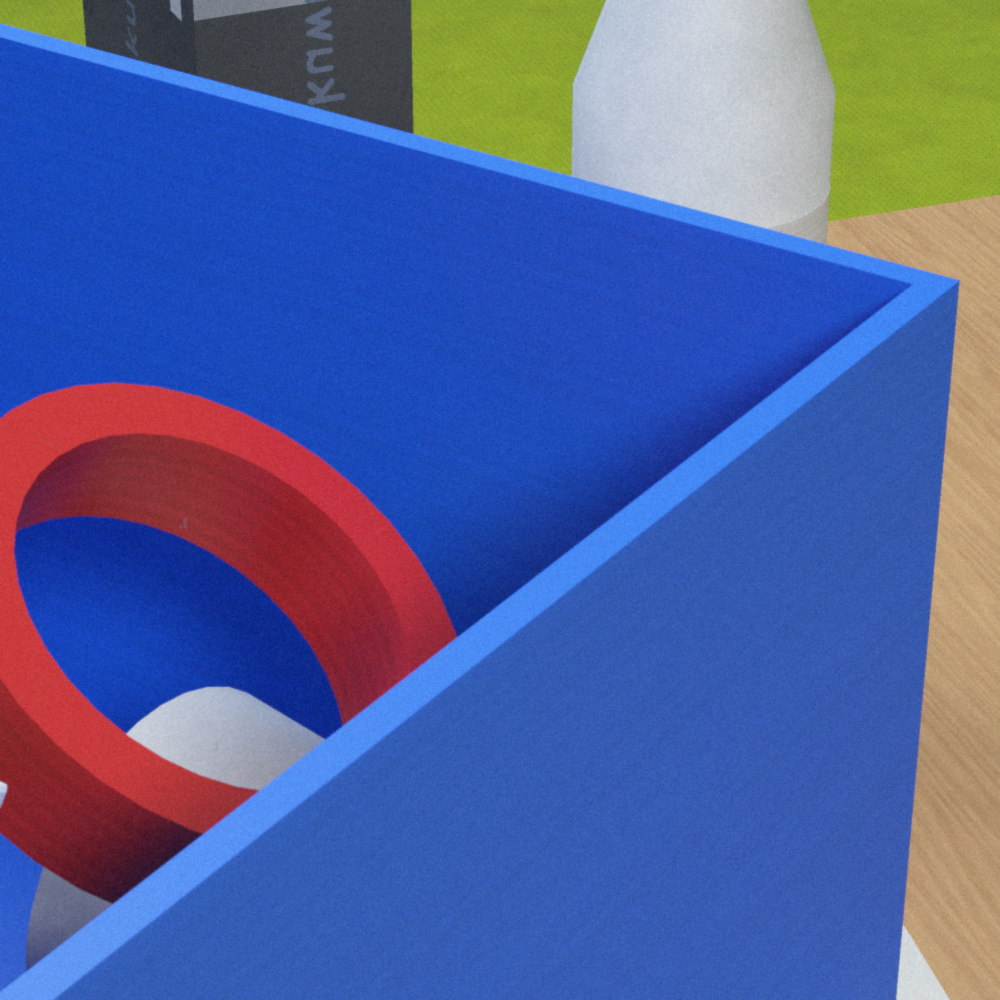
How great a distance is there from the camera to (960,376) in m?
0.828

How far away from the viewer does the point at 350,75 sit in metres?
0.708

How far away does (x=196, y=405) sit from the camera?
51.3cm

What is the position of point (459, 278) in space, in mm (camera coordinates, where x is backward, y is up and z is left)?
(-540, 42, 8)

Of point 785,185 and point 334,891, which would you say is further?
point 785,185

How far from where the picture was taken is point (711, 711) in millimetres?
448

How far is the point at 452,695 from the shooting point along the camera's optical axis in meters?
0.376

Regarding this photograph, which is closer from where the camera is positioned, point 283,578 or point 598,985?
point 598,985

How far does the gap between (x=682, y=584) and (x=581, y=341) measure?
0.370ft

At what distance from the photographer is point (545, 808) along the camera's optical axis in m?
0.409

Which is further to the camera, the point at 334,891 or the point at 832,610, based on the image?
the point at 832,610

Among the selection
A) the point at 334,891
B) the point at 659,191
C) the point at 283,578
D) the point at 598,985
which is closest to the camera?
the point at 334,891

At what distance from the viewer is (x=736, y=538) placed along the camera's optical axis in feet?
1.434

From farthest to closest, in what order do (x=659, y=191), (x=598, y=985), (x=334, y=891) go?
(x=659, y=191) > (x=598, y=985) > (x=334, y=891)

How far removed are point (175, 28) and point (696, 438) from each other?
0.236 m

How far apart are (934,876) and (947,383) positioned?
6.54 inches

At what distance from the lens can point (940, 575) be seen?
0.731m

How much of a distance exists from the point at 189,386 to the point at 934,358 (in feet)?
0.590

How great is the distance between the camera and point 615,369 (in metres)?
0.527

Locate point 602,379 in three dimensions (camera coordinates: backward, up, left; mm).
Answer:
(-530, 23, -19)

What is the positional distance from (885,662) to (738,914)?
56 millimetres

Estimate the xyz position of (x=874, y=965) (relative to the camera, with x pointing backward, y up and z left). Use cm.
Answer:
(-54.5, -9.0, -7.2)

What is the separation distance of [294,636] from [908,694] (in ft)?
0.495
